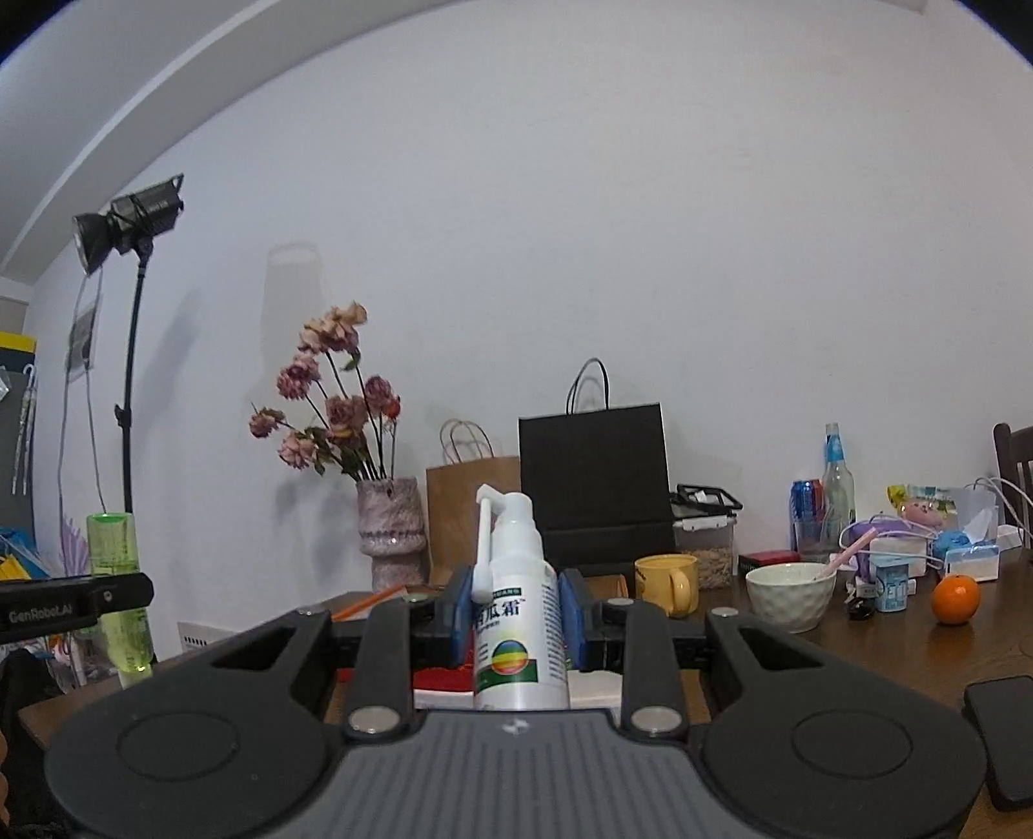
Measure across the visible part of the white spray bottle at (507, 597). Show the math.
Physical size ≈ 2.4 cm
Edges: (472, 598), (558, 596)
Apparent size = √((558 - 472)² + (598 - 596)²) = 86 px
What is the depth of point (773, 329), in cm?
82.7
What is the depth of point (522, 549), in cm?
14.2
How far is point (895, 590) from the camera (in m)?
0.455
